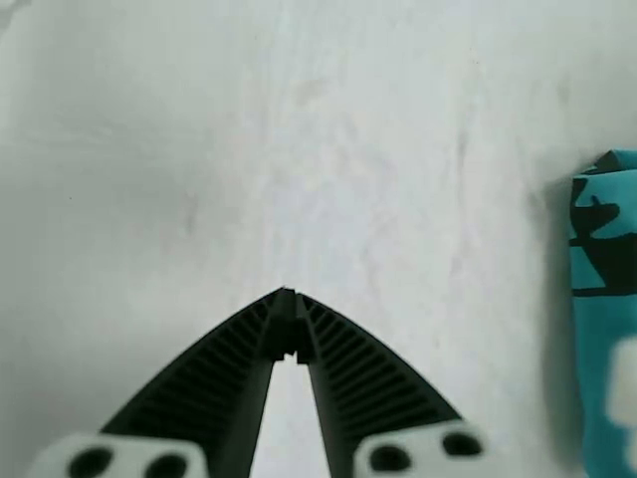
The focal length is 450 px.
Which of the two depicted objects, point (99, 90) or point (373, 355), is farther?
point (99, 90)

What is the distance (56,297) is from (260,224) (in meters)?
0.095

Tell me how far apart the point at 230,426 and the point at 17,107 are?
7.21 inches

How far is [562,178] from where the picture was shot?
179 mm

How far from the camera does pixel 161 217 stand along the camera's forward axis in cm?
19.2

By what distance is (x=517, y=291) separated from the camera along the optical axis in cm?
18.2

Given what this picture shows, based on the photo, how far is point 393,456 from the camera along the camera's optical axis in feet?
0.246

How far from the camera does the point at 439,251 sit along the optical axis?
18.4cm

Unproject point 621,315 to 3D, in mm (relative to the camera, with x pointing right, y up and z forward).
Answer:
(104, -26, 155)

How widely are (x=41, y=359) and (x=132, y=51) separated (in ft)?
0.457

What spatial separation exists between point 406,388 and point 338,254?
0.099 meters

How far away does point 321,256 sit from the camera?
18.8 centimetres

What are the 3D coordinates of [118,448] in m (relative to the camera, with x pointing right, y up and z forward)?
(-0.033, -0.034, 0.074)

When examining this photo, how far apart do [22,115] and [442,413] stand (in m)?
0.205

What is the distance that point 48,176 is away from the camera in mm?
195

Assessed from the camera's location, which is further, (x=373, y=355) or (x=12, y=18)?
(x=12, y=18)

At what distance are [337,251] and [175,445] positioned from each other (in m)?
0.121

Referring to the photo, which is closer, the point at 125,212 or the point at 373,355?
the point at 373,355

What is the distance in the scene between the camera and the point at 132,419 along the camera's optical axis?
8.3 cm

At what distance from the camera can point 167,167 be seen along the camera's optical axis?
0.191 metres

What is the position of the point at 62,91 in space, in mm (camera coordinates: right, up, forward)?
(-109, 63, 193)
